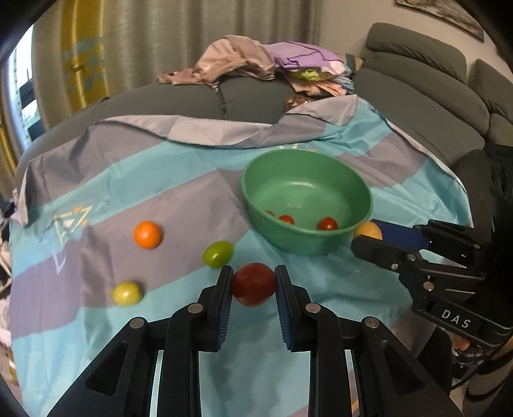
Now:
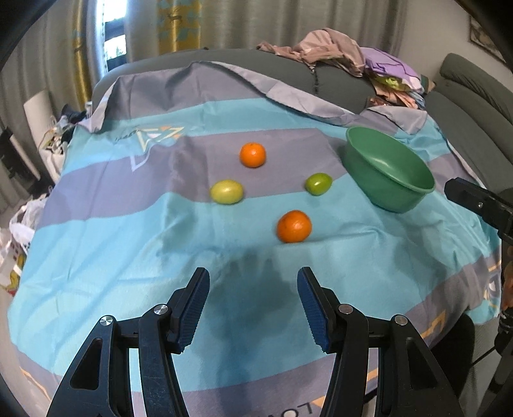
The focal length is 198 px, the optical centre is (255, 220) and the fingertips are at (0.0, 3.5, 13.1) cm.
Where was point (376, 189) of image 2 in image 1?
[287, 241]
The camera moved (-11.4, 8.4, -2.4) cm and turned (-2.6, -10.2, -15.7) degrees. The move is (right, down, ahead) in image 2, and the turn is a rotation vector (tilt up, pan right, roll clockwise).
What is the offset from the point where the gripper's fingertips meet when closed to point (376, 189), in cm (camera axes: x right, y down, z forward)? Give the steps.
Same point in image 1: (287, 241)
Lens distortion: too large to triangulate
Depth by eye: about 27.2 cm
Right of the camera: about 19.4 cm
Down from the camera: about -4.9 cm
Offset = (right, down, depth) - fingertips = (19.4, -4.9, 27.2) - (0.0, 3.5, 13.1) = (19.4, -8.4, 14.1) cm
If I closed now, would that point be between the fingertips? no
